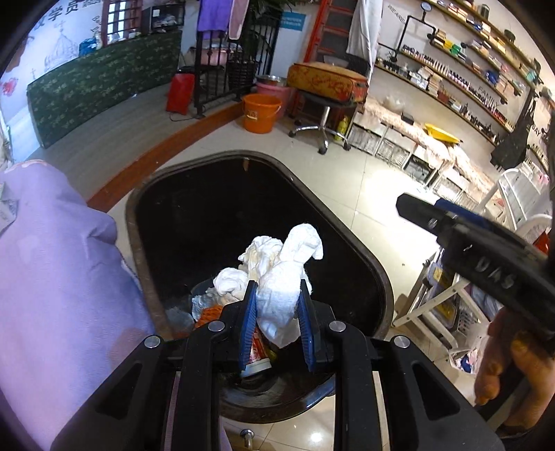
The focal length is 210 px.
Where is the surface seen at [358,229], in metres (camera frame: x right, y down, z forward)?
(0.417, -0.027, 1.075)

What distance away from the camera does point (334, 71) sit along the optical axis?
3.350ft

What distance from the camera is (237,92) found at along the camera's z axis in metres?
1.515

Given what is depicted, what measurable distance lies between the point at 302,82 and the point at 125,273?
4.923 ft

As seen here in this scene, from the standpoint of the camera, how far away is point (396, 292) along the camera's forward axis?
0.879m

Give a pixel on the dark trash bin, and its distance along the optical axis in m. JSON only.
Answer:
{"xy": [367, 263], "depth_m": 0.205}

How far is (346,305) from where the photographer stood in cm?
23.6

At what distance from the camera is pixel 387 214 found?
120.3 cm

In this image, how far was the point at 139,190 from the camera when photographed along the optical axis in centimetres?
20.9

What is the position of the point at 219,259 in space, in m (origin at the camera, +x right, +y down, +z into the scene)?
(-0.122, 0.051, 0.424)

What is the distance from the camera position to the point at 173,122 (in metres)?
1.211

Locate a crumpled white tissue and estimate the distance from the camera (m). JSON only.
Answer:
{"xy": [283, 277], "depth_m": 0.109}

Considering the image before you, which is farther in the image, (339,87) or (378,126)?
(378,126)

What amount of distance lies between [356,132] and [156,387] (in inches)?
73.96

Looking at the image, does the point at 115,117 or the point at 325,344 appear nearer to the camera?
the point at 325,344

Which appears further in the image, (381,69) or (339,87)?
(381,69)

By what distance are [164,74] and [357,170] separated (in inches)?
96.85

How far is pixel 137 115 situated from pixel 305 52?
62.22 inches

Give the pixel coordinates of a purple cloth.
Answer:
(52, 277)

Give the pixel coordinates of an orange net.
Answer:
(210, 312)

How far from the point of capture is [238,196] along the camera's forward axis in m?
0.327
